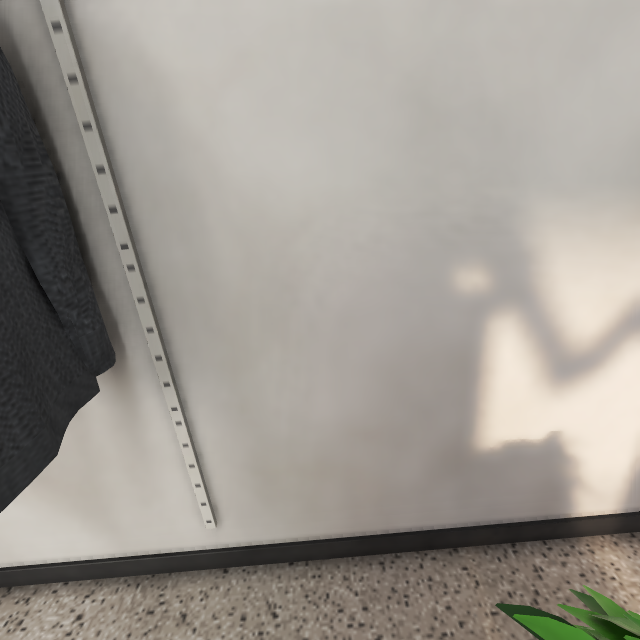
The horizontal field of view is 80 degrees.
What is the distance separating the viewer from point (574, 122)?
562 millimetres

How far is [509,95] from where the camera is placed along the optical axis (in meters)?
0.55

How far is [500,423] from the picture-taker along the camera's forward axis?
2.609 feet

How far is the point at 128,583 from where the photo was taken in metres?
0.93

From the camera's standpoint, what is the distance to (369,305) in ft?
2.21

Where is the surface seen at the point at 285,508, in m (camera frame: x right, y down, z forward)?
(-0.080, 0.437, 0.881)

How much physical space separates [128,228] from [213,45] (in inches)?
11.36

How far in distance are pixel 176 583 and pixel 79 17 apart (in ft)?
3.67

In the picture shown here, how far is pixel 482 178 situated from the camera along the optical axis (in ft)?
1.94

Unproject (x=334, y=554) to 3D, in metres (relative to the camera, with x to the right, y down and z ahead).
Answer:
(0.036, 0.578, 0.936)

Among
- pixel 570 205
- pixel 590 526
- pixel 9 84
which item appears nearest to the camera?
pixel 9 84

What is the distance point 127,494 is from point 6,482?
0.47 meters

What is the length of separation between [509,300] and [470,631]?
68.5cm

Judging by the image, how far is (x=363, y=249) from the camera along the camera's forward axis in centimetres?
63.2

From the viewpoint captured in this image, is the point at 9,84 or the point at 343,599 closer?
the point at 9,84

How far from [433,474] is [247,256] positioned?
626 mm

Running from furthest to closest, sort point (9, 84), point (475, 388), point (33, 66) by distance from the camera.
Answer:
point (475, 388)
point (33, 66)
point (9, 84)

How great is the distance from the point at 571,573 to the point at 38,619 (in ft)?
4.03

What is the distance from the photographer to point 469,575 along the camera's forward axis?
2.889 ft

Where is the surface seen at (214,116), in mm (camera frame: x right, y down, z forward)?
(-151, -292, 545)

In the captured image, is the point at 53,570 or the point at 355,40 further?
the point at 53,570

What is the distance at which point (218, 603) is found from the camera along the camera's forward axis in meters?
0.87
